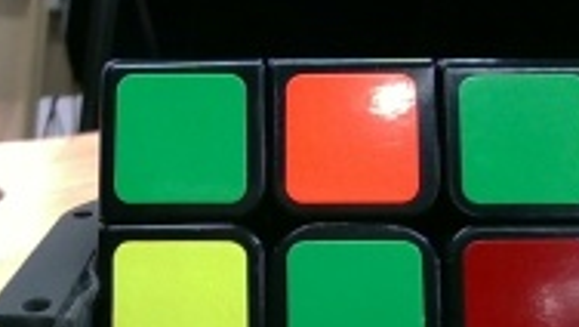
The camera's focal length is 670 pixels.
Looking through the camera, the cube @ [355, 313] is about 8.1 cm away.
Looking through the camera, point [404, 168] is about 8.4 cm away.
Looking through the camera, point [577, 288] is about 7.9 cm away.
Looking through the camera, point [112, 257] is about 8.2 cm away.
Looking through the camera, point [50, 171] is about 55.7 cm away.
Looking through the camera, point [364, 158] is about 8.5 cm away.
